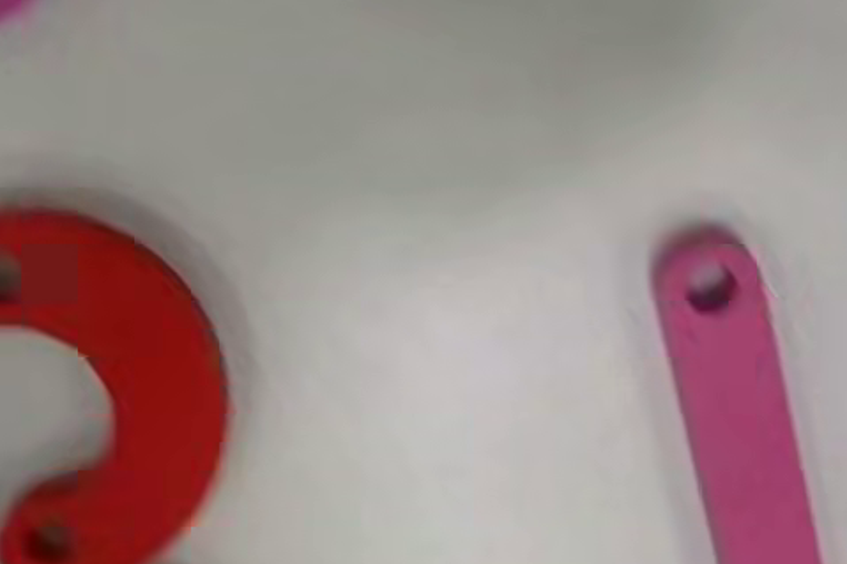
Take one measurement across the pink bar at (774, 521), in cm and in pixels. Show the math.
True size ≈ 1.8 cm
Edge pixels: (710, 537), (812, 513)
Size in pixels = √((812 - 710)² + (537 - 513)²) = 105 px
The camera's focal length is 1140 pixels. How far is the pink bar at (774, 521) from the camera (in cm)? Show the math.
Distance = focal length × true size / size in pixels = 1140 × 1.8 / 105 = 19.5 cm
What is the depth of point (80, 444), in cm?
20.5
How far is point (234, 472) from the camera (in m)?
0.208
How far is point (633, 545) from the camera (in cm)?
21.6
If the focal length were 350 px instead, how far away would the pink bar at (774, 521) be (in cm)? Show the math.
Distance = focal length × true size / size in pixels = 350 × 1.8 / 105 = 6.0 cm
